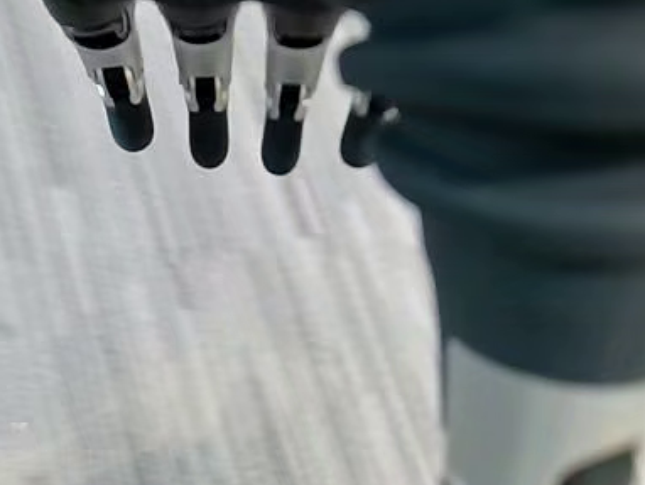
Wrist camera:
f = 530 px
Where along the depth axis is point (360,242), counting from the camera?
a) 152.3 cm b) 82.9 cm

b

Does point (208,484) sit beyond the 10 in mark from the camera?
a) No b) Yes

b

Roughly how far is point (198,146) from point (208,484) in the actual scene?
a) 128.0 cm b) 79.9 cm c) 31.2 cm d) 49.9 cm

d

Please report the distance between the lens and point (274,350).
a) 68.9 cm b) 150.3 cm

a

